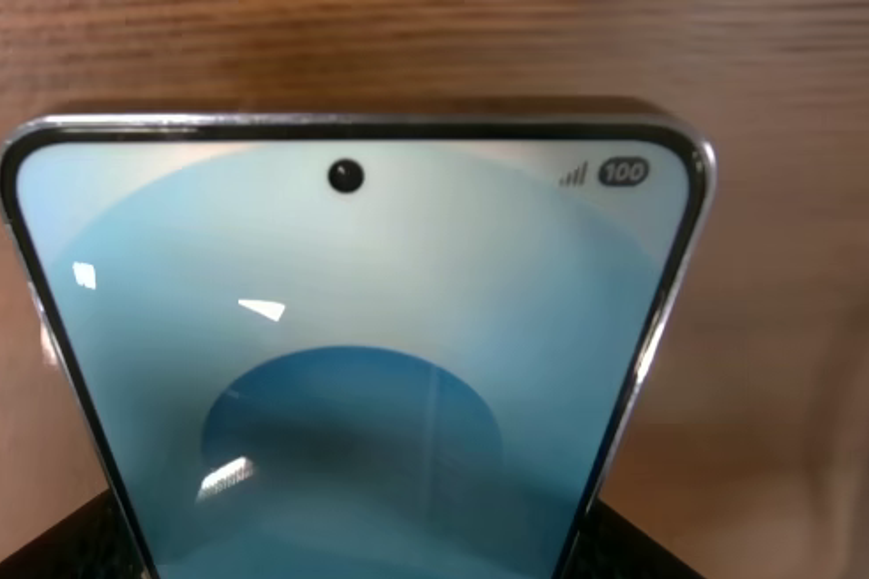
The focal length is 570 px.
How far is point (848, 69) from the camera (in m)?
0.115
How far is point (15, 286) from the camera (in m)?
0.116
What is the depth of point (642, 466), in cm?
18.1
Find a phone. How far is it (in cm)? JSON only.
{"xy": [354, 293], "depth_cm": 6.4}
